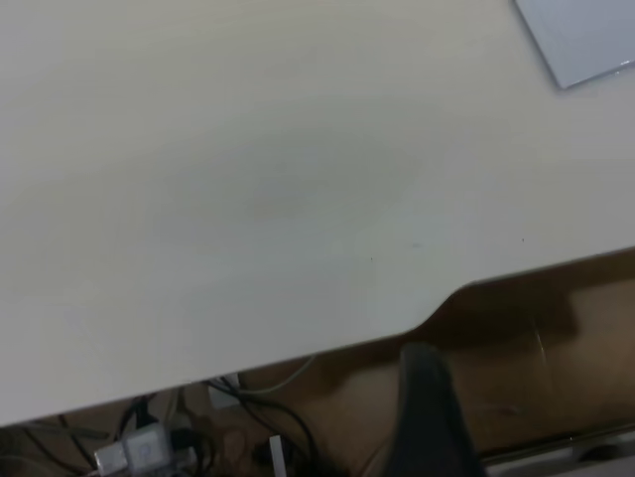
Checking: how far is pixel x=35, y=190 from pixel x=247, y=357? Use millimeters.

213 mm.

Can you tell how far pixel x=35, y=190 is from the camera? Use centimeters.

47.8 cm.

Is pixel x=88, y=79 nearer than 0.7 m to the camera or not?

Yes.

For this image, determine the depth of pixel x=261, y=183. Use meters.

0.475 m.

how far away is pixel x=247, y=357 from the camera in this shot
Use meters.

0.444 m.

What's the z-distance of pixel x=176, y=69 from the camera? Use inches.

19.7 in.

